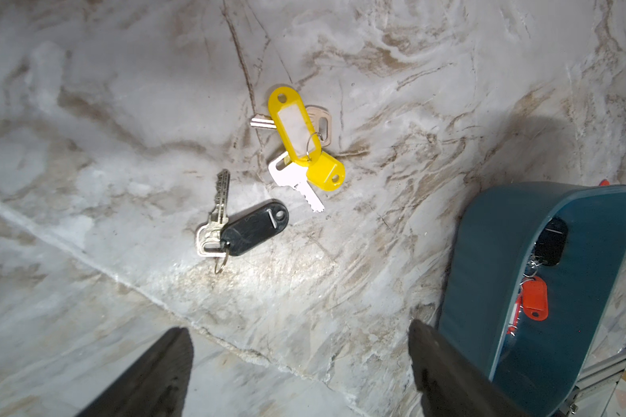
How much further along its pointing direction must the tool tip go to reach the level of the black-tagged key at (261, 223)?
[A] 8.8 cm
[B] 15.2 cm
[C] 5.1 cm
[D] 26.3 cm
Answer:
A
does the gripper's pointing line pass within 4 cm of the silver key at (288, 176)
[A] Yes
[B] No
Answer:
A
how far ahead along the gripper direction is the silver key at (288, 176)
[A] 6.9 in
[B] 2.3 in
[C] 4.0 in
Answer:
C
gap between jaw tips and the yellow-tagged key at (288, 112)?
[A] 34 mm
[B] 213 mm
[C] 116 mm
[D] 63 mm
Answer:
C
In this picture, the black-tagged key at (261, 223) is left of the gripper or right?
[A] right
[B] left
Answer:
B
